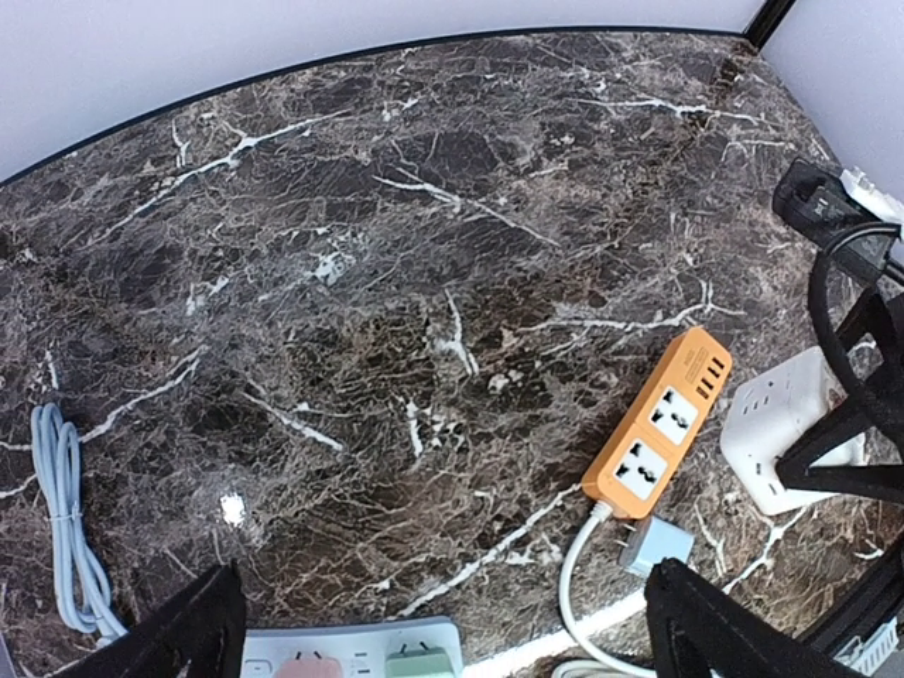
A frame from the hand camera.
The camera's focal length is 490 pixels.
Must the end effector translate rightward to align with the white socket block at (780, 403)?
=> yes
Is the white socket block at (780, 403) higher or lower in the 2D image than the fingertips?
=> higher
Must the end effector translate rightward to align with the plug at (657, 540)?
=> yes
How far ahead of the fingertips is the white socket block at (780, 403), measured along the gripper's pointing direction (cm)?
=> 9.3 cm
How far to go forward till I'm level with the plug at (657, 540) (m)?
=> 0.158 m
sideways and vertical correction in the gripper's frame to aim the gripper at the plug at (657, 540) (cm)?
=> right by 15.2 cm and down by 16.7 cm
